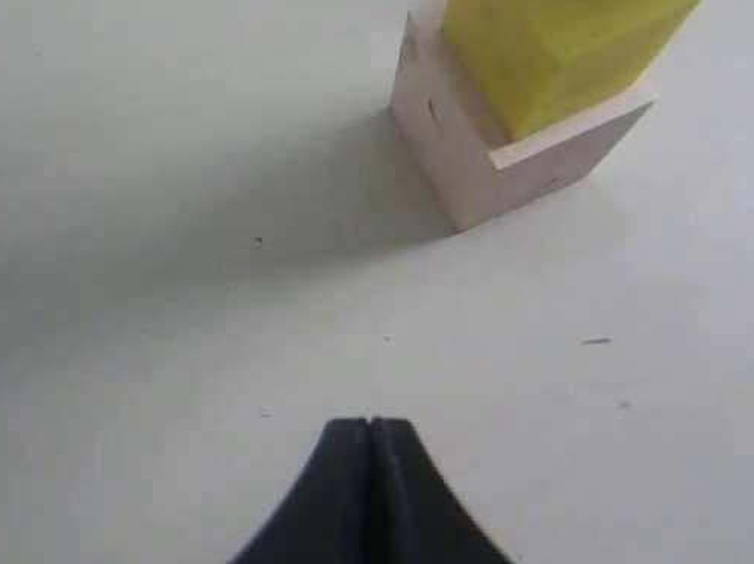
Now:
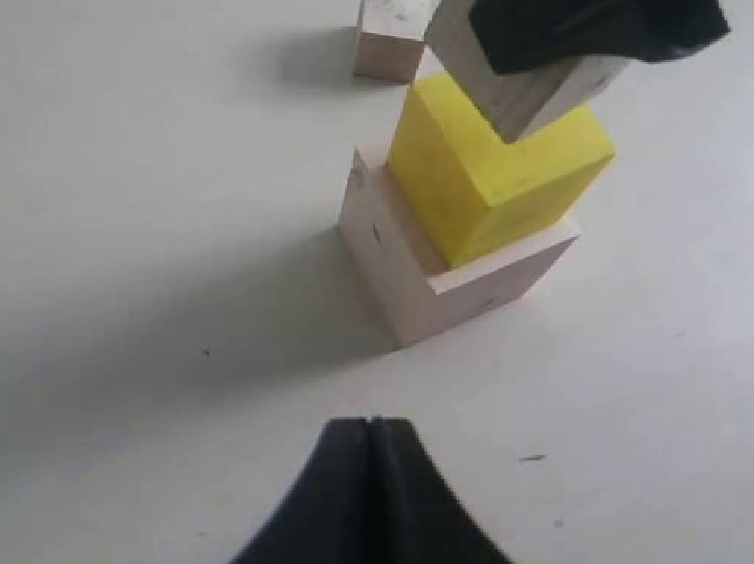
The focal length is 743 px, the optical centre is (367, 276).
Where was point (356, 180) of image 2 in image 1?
[409, 51]
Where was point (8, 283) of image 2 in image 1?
[57, 174]
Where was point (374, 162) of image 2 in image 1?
[429, 27]
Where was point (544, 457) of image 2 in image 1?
[608, 340]
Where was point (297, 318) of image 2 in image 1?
[350, 203]
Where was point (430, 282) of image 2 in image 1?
[491, 155]
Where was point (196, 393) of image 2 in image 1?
[251, 281]
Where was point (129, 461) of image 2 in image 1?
[189, 348]
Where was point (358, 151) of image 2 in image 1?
[411, 17]
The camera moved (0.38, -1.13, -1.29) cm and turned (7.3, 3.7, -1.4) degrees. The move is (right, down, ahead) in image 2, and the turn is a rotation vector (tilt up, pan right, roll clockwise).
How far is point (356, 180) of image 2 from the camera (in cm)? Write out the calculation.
Same point in image 1: (409, 51)
Lens distortion: small
Corrected for the turn = (409, 51) rotated by (-7.3, -3.7, 1.4) degrees = (365, 152)
Shift in y = 152 - 180 = -28 px
Pixels from centre = 152 - 276 = -124 px
Depth = (focal length · move down - pixels from centre · move ahead) / shift = (743 · (-1.13) - (-124) · (-1.29)) / (-28) = (-839.59 - 159.96) / (-28) = -999.55 / (-28) = 35.7 cm
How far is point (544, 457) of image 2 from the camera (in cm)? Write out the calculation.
Same point in image 1: (608, 340)
Lens distortion: small
Corrected for the turn = (608, 340) rotated by (-7.3, -3.7, 1.4) degrees = (557, 440)
Shift in y = 440 - 457 = -17 px
Pixels from centre = 440 - 276 = 164 px
Depth = (focal length · move down - pixels from centre · move ahead) / shift = (743 · (-1.13) - 164 · (-1.29)) / (-17) = (-839.59 - (-211.56)) / (-17) = -628.03 / (-17) = 36.9 cm
